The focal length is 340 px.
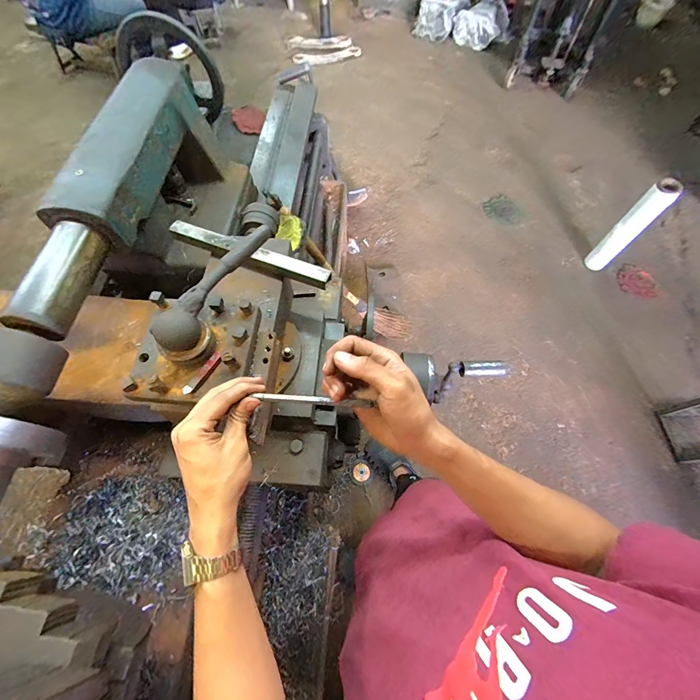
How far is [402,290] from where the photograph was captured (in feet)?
5.50

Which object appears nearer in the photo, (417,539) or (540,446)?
(417,539)

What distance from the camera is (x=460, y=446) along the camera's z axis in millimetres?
313

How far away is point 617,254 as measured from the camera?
1.83 m

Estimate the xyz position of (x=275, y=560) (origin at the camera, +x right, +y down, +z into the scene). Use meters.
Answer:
(-0.196, 0.553, 0.883)

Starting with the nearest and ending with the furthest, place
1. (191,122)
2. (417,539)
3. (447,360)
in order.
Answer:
(417,539), (191,122), (447,360)

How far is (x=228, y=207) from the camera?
2.625 feet

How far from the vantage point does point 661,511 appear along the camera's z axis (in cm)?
136.9

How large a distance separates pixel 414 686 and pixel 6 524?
78.4 cm

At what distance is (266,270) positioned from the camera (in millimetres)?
566

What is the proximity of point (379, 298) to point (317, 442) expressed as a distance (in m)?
1.27

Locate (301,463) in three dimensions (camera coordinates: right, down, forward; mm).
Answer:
(-84, 198, 586)

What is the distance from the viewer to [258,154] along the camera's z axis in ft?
3.35

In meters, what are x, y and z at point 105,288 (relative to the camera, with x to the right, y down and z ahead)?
(-0.572, -0.145, 0.785)

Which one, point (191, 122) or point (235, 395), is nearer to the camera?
point (235, 395)

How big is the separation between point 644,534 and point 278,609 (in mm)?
862

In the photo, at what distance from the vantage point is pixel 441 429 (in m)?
0.32

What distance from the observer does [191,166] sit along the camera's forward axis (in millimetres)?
768

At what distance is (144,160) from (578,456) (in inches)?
68.91

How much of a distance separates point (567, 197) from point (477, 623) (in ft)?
8.31

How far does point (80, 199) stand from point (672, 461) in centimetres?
212.8

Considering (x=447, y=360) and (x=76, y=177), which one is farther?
(x=447, y=360)

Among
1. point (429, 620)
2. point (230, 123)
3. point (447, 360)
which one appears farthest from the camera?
point (447, 360)
